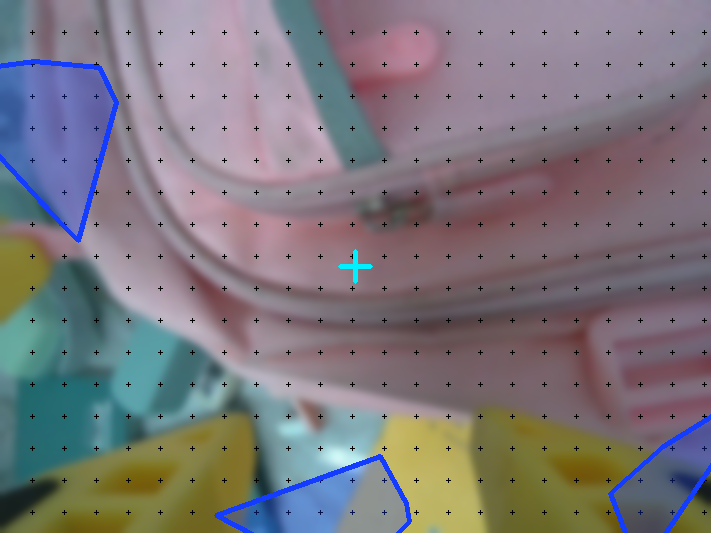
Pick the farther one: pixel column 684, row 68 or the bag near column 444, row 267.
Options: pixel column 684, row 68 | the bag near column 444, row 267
the bag near column 444, row 267
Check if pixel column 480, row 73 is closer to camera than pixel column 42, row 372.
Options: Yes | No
Yes
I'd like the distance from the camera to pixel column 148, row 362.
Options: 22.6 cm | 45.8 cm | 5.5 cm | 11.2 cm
22.6 cm
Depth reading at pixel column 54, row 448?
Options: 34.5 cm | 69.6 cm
34.5 cm
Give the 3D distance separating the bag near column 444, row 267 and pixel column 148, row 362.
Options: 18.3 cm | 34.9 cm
18.3 cm
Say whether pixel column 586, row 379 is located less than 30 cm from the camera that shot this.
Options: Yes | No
Yes
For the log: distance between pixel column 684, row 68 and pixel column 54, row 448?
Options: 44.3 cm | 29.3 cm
44.3 cm
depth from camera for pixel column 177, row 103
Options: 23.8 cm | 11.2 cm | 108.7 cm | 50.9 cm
11.2 cm
